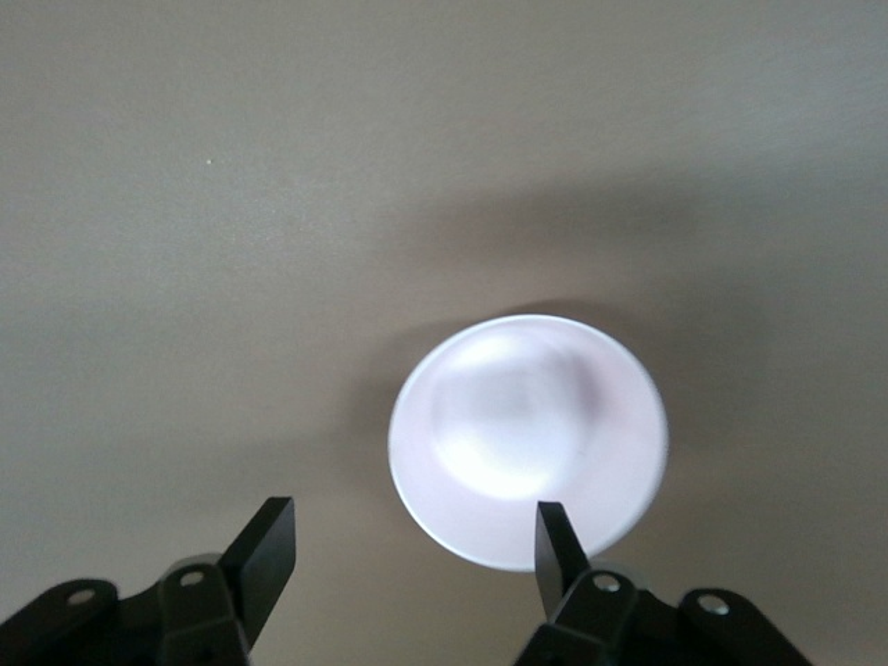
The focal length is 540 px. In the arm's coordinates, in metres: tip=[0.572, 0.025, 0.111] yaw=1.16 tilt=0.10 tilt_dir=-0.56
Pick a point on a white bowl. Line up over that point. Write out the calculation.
White bowl: at (525, 410)
Spot straight below the gripper: (430, 423)
Gap right in the picture ≈ 0.047 m
Gap up in the picture ≈ 0.005 m
Picture right, in the arm's axes = (cos(yaw), sin(yaw)) = (cos(1.16), sin(1.16)) = (0.399, 0.917)
Picture up, in the arm's axes = (-sin(yaw), cos(yaw)) = (-0.917, 0.399)
Move = gap right * picture right + gap up * picture up = 0.047 * (0.399, 0.917) + 0.005 * (-0.917, 0.399) = (0.014, 0.045) m
New position = tip + move = (0.572, 0.025) + (0.014, 0.045) = (0.586, 0.070) m
Distance to move = sqrt(0.014^2 + 0.045^2) = 0.047 m
Lined up before moving (within 0.02 m)? 0.047 >= 0.02, so no
